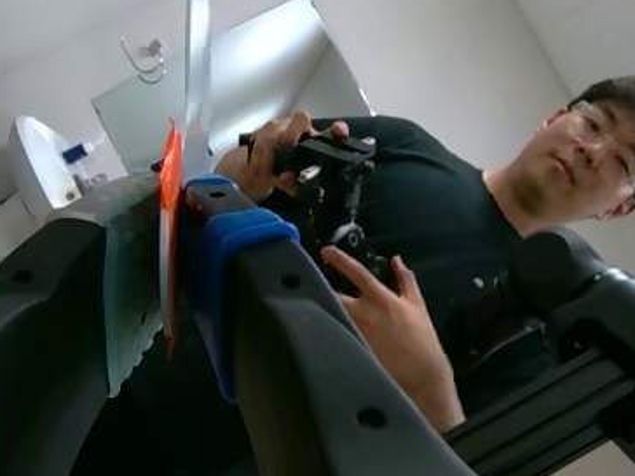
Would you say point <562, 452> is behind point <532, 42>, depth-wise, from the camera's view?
No.
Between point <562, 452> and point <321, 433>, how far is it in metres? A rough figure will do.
0.7 m.
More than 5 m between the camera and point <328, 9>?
No.
